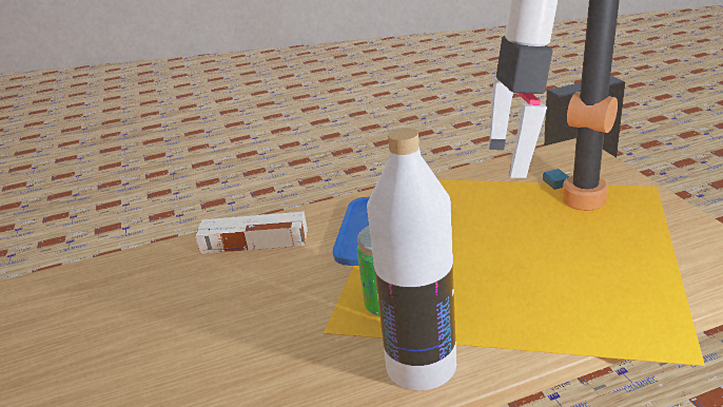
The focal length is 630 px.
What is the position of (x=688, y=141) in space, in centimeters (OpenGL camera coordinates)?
(136.1, 25.7, -256.2)

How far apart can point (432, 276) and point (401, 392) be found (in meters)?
0.170

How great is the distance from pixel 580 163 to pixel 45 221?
7.196ft

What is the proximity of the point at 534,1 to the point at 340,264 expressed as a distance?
48.9cm

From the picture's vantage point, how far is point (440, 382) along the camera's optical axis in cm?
74.1

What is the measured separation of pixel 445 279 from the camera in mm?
678

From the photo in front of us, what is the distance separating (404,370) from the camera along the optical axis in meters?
0.733

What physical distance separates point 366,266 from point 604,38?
1.589 ft

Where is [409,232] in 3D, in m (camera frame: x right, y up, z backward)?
(0.048, -0.029, -0.631)

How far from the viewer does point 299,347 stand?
834 mm

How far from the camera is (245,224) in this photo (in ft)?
3.453

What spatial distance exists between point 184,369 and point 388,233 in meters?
0.362

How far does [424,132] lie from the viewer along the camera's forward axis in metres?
2.914

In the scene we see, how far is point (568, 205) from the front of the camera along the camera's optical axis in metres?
1.054

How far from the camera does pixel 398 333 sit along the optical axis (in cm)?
70.6

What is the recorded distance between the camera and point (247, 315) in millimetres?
904

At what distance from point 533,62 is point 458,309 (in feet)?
1.143

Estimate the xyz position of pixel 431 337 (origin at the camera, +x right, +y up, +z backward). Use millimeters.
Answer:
(79, -151, -703)
